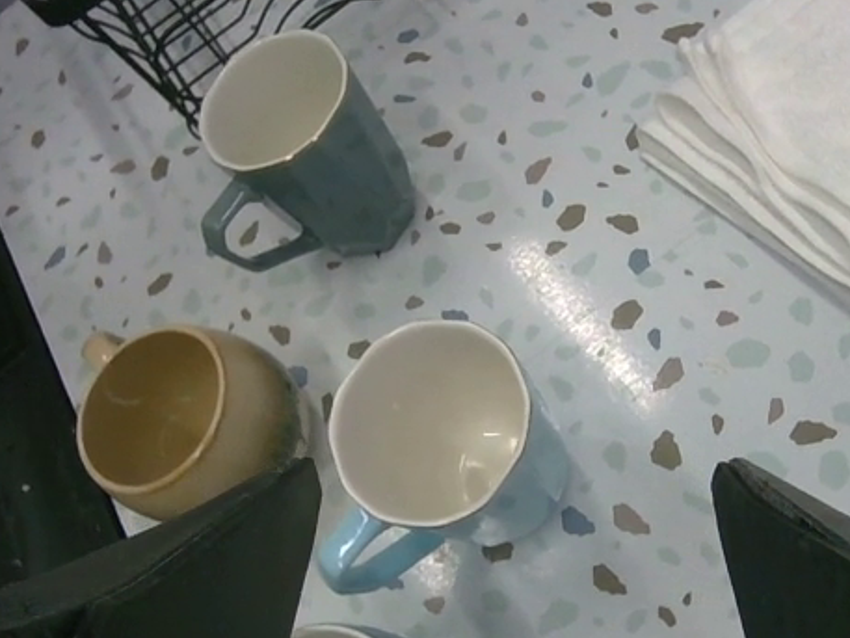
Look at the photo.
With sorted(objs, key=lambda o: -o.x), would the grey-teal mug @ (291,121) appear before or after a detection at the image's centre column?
after
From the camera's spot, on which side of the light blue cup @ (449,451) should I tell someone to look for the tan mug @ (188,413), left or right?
left
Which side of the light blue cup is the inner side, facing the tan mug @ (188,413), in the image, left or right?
left
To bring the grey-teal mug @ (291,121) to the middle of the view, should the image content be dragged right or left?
right
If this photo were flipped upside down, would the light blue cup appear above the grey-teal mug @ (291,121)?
yes
